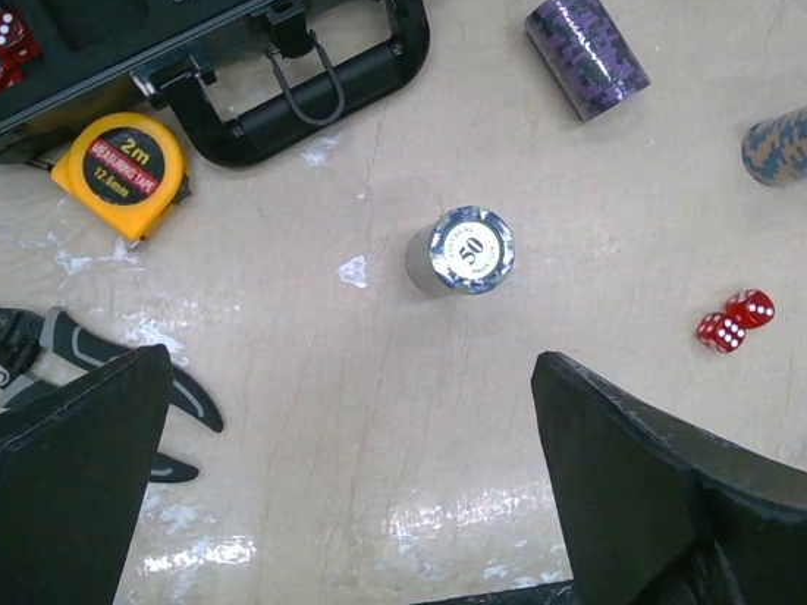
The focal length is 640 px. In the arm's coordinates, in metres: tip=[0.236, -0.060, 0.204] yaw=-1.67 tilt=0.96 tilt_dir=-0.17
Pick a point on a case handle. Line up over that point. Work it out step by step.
Case handle: pixel (238, 143)
Where the gripper would land: (329, 344)
Gap right in the image ~ -0.048 m
Gap up in the image ~ 0.101 m
Image right, in the arm's axes = (cos(yaw), sin(yaw)) = (cos(-1.67), sin(-1.67)) = (-0.099, -0.995)
Image up, in the arm's axes = (-sin(yaw), cos(yaw)) = (0.995, -0.099)
Move = gap right * image right + gap up * image up = -0.048 * (-0.099, -0.995) + 0.101 * (0.995, -0.099) = (0.105, 0.038) m
Goal = tip + move = (0.236, -0.060) + (0.105, 0.038) = (0.341, -0.022) m
Distance to move = sqrt(0.105**2 + 0.038**2) = 0.112 m
Lined up before the move (within 0.02 m)? 0.112 >= 0.02, so no
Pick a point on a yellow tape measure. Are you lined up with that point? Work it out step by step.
Yellow tape measure: pixel (121, 171)
Where the gripper would land: (329, 344)
Gap right in the image ~ -0.106 m
Gap up in the image ~ 0.086 m
Image right, in the arm's axes = (cos(yaw), sin(yaw)) = (cos(-1.67), sin(-1.67)) = (-0.099, -0.995)
Image up, in the arm's axes = (-sin(yaw), cos(yaw)) = (0.995, -0.099)
Move = gap right * image right + gap up * image up = -0.106 * (-0.099, -0.995) + 0.086 * (0.995, -0.099) = (0.096, 0.097) m
Goal = tip + move = (0.236, -0.060) + (0.096, 0.097) = (0.332, 0.037) m
Distance to move = sqrt(0.096**2 + 0.097**2) = 0.136 m
Lined up (within 0.02 m)? 0.136 >= 0.02, so no
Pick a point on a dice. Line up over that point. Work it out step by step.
Dice: pixel (722, 334)
Where the gripper would land: (329, 344)
Gap right in the image ~ 0.217 m
Gap up in the image ~ 0.007 m
Image right, in the arm's axes = (cos(yaw), sin(yaw)) = (cos(-1.67), sin(-1.67)) = (-0.099, -0.995)
Image up, in the arm's axes = (-sin(yaw), cos(yaw)) = (0.995, -0.099)
Move = gap right * image right + gap up * image up = 0.217 * (-0.099, -0.995) + 0.007 * (0.995, -0.099) = (-0.015, -0.217) m
Goal = tip + move = (0.236, -0.060) + (-0.015, -0.217) = (0.221, -0.277) m
Distance to move = sqrt((-0.015)**2 + (-0.217)**2) = 0.218 m
Lined up before the move (within 0.02 m)? 0.218 >= 0.02, so no
